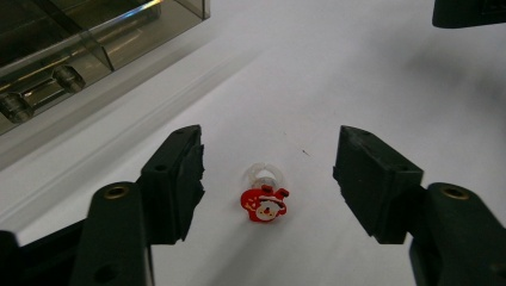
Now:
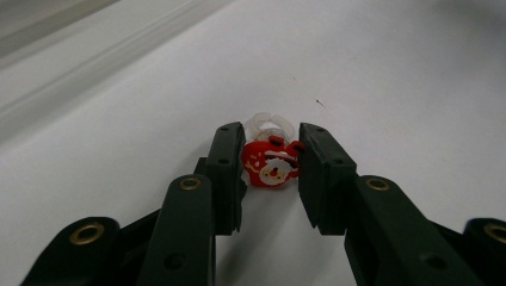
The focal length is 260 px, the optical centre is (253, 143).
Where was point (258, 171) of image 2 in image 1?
[255, 210]
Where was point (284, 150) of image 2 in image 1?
[273, 195]
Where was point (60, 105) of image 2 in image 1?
[107, 163]
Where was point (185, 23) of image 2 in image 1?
[199, 93]
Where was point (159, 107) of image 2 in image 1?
hidden
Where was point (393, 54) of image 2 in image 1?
[367, 108]
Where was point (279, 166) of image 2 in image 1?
[270, 206]
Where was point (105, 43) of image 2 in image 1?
[139, 113]
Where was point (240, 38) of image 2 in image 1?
[241, 103]
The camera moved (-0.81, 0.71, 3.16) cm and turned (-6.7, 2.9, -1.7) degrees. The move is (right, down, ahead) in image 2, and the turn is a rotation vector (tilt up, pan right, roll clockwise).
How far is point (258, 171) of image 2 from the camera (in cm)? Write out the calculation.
In image 1: (255, 210)
Lens distortion: small
Corrected for the turn = (255, 210) rotated by (6.7, -2.9, 1.7) degrees = (240, 178)
Parallax in x = 240 - 258 = -18 px
Pixels from centre = 240 - 253 = -13 px
Depth = (focal length * move right - pixels from centre * move ahead) / parallax = (260 * (-0.81) - (-13) * 3.16) / (-18) = (-210.6 - (-41.08)) / (-18) = -169.52 / (-18) = 9.4 cm
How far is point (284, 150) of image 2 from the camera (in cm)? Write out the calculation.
In image 1: (273, 195)
Lens distortion: small
Corrected for the turn = (273, 195) rotated by (6.7, -2.9, 1.7) degrees = (258, 164)
Parallax in x = 258 - 284 = -26 px
Pixels from centre = 258 - 253 = 5 px
Depth = (focal length * move right - pixels from centre * move ahead) / parallax = (260 * (-0.81) - 5 * 3.16) / (-26) = (-210.6 - 15.8) / (-26) = -226.4 / (-26) = 8.7 cm
